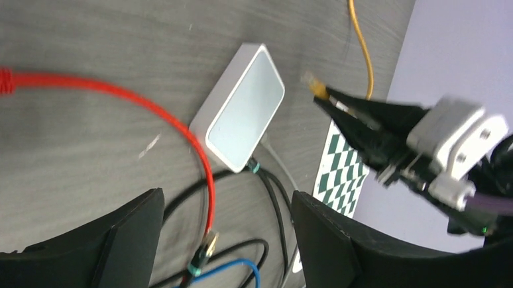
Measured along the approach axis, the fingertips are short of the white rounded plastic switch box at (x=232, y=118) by 10.6 cm.
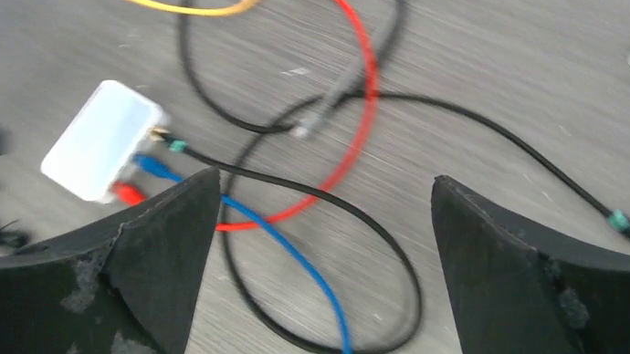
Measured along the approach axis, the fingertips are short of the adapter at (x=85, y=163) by 12.6 cm.
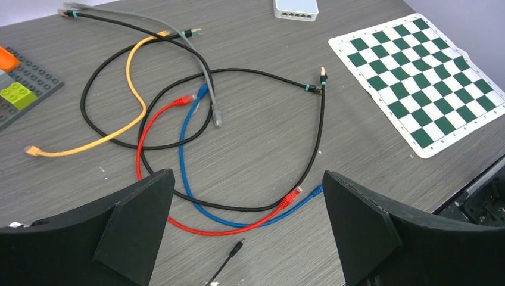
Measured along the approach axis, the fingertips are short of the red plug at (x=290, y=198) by 11.0 cm.
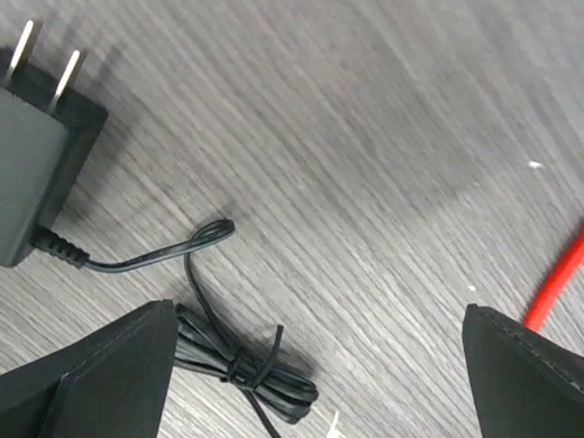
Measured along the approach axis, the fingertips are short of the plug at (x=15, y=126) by 3.5 cm.
